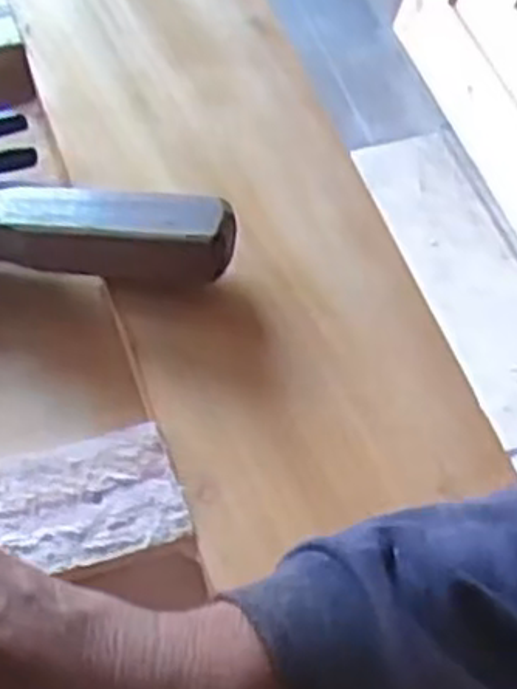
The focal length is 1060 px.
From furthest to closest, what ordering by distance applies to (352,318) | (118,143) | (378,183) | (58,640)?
(378,183), (118,143), (352,318), (58,640)

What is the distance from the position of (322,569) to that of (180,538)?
8.6 cm

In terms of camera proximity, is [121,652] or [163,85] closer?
[121,652]

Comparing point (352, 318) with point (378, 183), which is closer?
point (352, 318)

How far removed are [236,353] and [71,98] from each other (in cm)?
14.6

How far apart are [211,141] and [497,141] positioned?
1.38 meters

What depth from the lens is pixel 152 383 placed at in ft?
1.24

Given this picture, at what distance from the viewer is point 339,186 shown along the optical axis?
1.440 feet

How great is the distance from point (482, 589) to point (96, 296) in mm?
197

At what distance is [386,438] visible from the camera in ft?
1.23

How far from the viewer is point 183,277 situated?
392mm

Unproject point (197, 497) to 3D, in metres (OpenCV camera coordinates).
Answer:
(-0.021, 0.052, 0.355)

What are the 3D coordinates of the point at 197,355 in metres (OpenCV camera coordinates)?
(-0.022, 0.004, 0.386)

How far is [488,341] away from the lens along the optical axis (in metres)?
1.58

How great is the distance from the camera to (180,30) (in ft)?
1.61

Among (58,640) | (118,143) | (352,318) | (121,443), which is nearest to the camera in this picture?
(58,640)

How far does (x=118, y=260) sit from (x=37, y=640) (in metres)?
0.19

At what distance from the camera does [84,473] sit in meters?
0.35

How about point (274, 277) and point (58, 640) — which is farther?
point (274, 277)

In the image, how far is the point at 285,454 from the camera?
1.204 ft

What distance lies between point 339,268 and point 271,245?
0.03 meters

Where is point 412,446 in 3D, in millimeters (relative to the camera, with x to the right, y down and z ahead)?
(54, 36, 373)

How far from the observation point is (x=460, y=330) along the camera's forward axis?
1.59 m
